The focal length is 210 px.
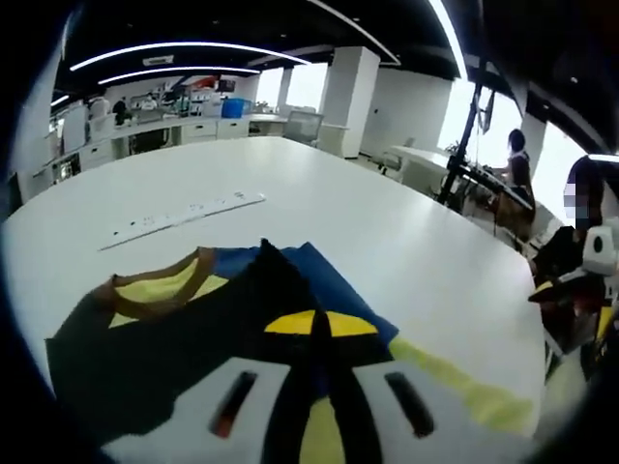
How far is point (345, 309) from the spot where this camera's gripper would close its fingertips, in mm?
66

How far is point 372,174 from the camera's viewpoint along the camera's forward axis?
0.630 metres

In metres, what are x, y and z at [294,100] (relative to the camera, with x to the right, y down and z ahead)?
(-0.683, -3.677, 5.096)

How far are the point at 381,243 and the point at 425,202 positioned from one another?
303mm

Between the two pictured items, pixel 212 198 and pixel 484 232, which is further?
pixel 484 232

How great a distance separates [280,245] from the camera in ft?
0.838

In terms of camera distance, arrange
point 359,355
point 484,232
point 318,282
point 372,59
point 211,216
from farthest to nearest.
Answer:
point 372,59
point 484,232
point 211,216
point 318,282
point 359,355

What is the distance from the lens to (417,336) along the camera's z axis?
0.541 feet

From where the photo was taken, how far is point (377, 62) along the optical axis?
3.264 m

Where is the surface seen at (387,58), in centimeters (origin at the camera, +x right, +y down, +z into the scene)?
(159.9, -386.8, 329.4)

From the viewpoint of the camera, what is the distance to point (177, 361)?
4.07 inches

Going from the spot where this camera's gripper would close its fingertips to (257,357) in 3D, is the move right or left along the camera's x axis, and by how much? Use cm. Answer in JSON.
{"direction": "left", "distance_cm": 2.2}

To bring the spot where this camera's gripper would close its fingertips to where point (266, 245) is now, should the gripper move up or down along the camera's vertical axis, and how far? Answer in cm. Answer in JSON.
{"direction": "up", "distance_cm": 2.8}

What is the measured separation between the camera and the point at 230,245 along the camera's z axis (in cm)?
23.5

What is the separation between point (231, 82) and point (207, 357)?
5602 mm

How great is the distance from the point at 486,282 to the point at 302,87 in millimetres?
6152

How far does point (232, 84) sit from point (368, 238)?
5.468 m

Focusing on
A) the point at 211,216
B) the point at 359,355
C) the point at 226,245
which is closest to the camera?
the point at 359,355

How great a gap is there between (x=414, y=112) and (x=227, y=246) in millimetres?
4980

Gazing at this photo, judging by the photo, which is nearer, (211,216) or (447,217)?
(211,216)

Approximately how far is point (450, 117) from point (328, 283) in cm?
488.5

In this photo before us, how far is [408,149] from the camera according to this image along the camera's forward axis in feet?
6.658

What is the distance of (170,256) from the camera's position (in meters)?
0.194

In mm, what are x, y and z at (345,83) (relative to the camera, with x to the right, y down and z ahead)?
(564, -2897, 3376)

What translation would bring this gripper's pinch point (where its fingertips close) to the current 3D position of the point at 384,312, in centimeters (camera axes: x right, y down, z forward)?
(7.1, 3.9, 6.5)

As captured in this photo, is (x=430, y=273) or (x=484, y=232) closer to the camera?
(x=430, y=273)

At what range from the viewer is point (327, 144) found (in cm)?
376.2
